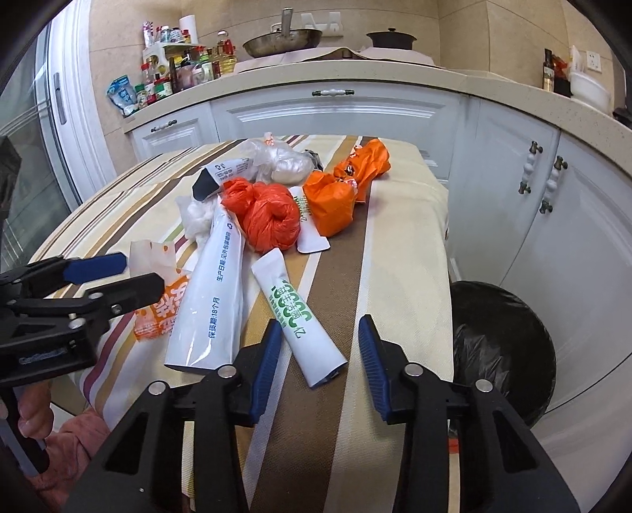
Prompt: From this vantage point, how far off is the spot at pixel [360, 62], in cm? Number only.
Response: 47.8

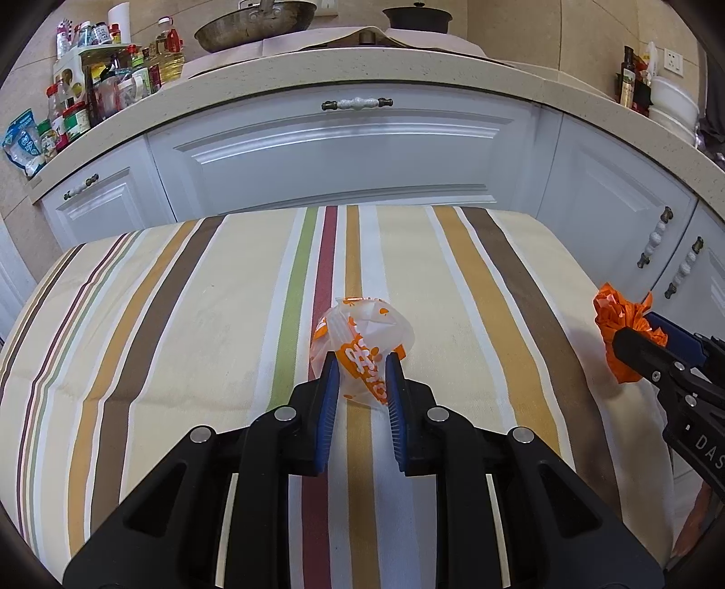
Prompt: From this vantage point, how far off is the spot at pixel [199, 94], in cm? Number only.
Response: 30.6

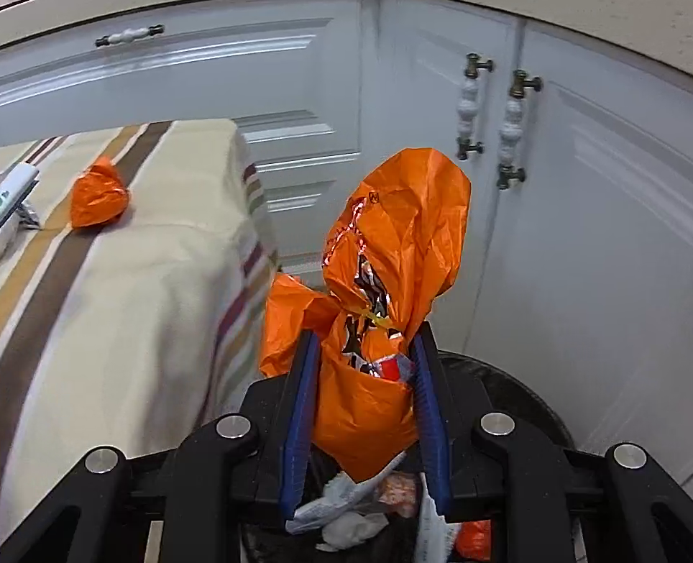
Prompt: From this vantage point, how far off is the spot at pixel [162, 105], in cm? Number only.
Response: 65.5

